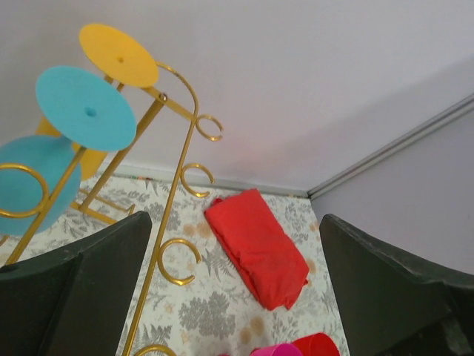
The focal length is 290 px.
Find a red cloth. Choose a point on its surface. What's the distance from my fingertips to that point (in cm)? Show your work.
Where the fingertips would meet: at (231, 218), depth ≈ 14.9 cm
Red cloth: at (270, 265), depth ≈ 68.6 cm
Ahead = object depth − fingertip depth = 68.6 − 14.9 = 53.7 cm
Right of the fingertips ≈ 8.0 cm
Down from the fingertips ≈ 17.9 cm
Straight-line distance = √(ahead² + right² + down²) = √(53.7² + 8.0² + 17.9²) = 57.2 cm
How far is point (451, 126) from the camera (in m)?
0.770
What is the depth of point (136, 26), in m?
0.357
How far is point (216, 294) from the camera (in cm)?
60.3
